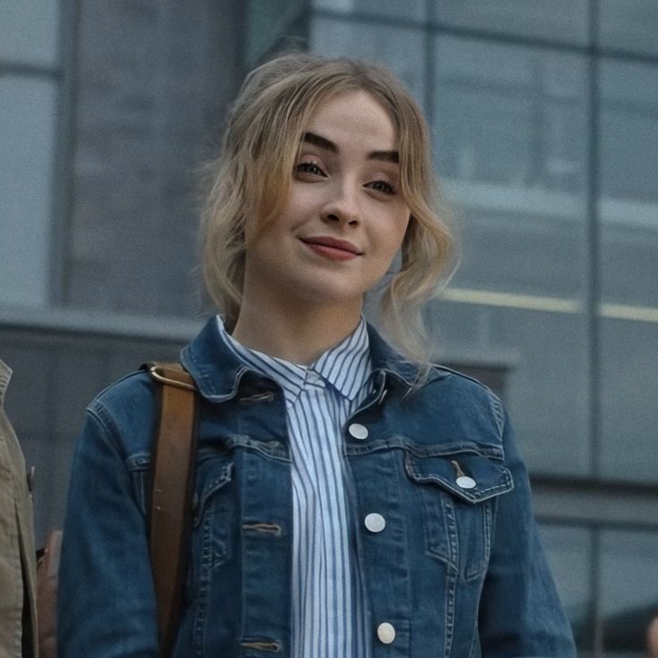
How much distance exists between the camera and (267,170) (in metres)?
2.96

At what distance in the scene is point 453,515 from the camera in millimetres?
2912

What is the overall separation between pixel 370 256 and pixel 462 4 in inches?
373

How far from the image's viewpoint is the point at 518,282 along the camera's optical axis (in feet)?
40.4

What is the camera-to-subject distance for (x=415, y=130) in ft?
10.0

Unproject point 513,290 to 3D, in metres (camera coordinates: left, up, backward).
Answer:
(-1.14, 0.24, -12.27)

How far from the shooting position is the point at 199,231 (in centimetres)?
320

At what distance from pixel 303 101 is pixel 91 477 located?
0.65m

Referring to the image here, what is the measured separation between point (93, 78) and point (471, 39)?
238cm

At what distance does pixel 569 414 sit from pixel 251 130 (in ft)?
30.9

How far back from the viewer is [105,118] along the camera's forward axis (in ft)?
41.1

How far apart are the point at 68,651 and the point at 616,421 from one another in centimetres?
970

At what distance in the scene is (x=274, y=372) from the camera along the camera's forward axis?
9.86ft

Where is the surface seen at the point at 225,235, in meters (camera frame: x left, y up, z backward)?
(0.16, 0.14, -3.06)

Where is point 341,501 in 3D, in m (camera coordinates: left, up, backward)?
(-0.02, -0.25, -2.88)

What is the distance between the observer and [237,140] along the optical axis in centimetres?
308

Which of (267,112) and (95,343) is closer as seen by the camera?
(267,112)

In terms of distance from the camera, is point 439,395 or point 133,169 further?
point 133,169

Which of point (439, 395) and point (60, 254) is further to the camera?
point (60, 254)

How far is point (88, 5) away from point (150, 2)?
0.42 m

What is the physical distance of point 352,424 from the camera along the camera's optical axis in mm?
2971
